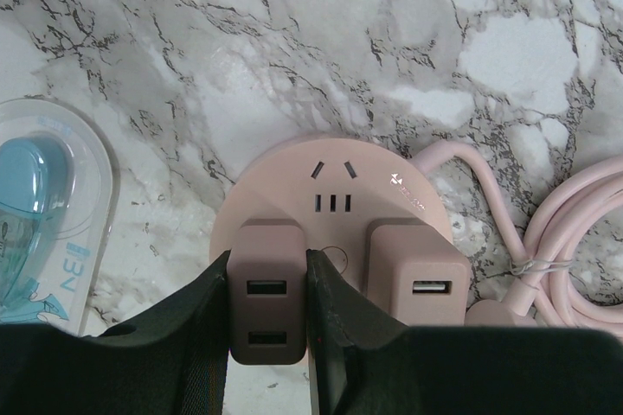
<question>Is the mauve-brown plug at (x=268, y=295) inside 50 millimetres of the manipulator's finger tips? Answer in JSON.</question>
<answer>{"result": true}</answer>
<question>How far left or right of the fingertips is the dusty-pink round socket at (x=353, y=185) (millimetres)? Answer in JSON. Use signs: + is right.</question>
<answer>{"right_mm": 34}</answer>
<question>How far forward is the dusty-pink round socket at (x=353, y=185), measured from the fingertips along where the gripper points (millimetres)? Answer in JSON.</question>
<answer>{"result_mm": 25}</answer>
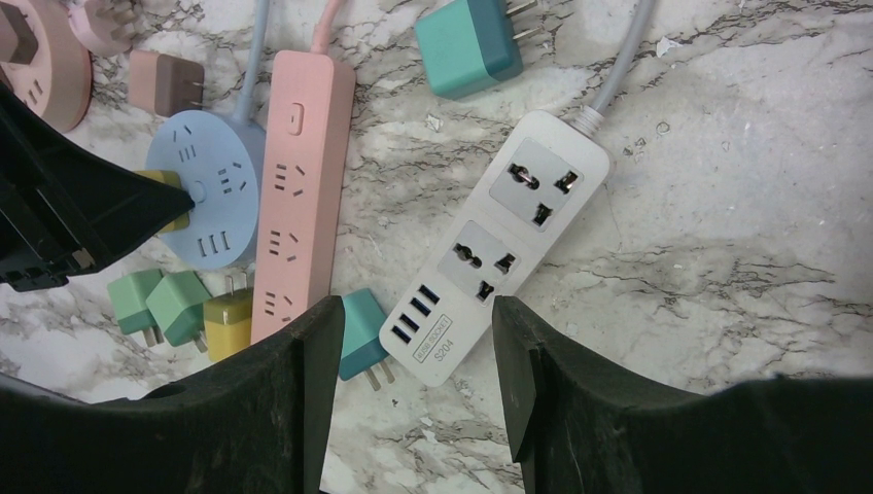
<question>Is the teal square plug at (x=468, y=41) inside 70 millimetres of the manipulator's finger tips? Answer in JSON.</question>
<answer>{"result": false}</answer>
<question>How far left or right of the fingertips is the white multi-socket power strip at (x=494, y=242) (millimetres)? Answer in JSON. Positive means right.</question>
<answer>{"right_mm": 35}</answer>
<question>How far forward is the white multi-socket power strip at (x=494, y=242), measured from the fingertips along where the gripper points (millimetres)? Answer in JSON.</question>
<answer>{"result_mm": 66}</answer>
